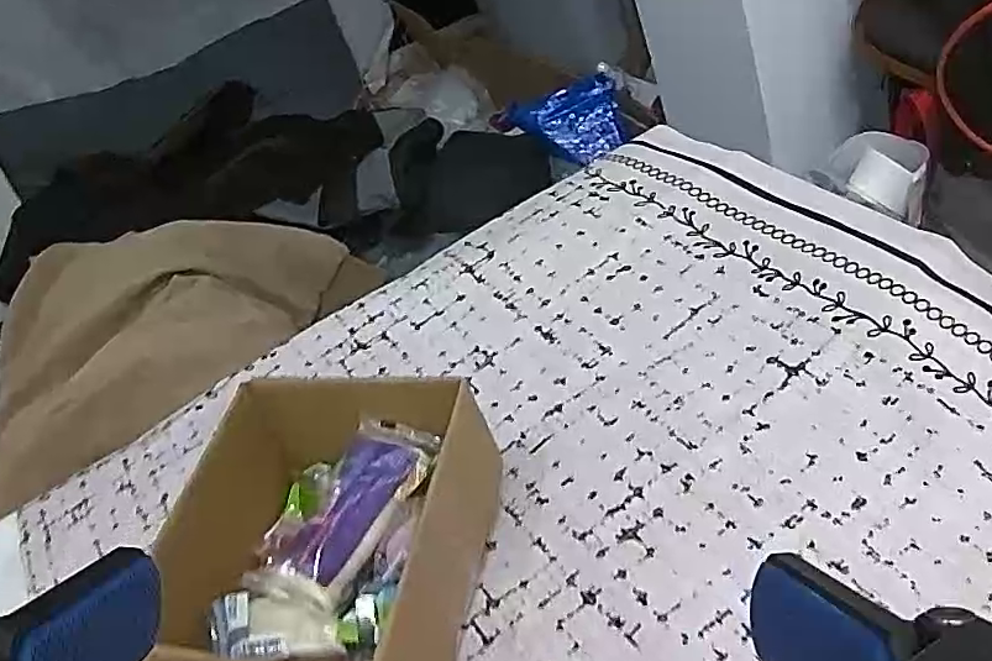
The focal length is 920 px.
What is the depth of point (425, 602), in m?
0.432
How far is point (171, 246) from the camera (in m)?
1.096
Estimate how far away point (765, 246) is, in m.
0.632
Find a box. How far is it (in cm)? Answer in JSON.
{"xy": [278, 426], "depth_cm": 57.8}
